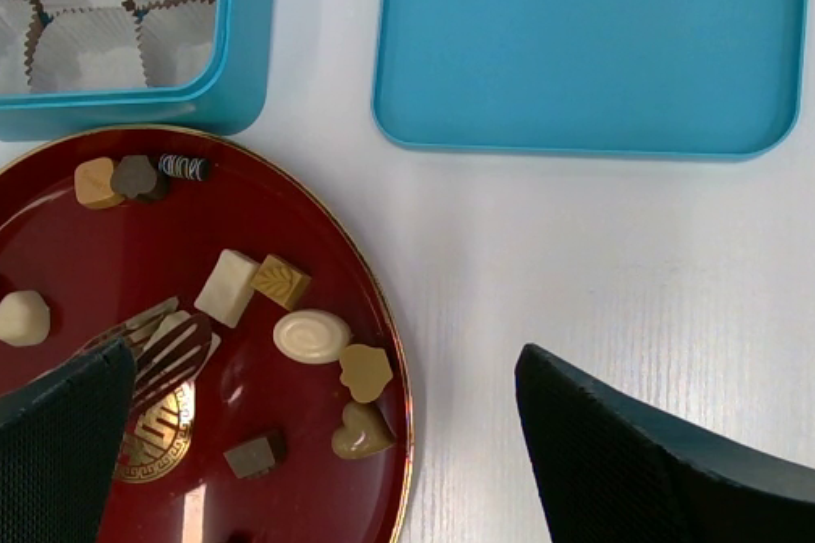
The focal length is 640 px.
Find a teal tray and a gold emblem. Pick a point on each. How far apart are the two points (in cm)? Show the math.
Teal tray: pixel (555, 25), depth ~ 30.5 cm
Gold emblem: pixel (157, 441), depth ~ 33.1 cm
Gap across the image ~ 28.9 cm
Depth gap = 33.1 - 30.5 = 2.6 cm
Straight-line distance = sqrt(gap across the image**2 + depth gap**2) = sqrt(28.9**2 + 2.6**2) = 29.0 cm
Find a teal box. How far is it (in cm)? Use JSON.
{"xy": [222, 102], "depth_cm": 30.7}
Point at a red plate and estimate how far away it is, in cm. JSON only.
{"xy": [319, 522], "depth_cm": 30.6}
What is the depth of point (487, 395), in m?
0.297
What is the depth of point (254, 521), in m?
0.314
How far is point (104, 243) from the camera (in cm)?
35.1
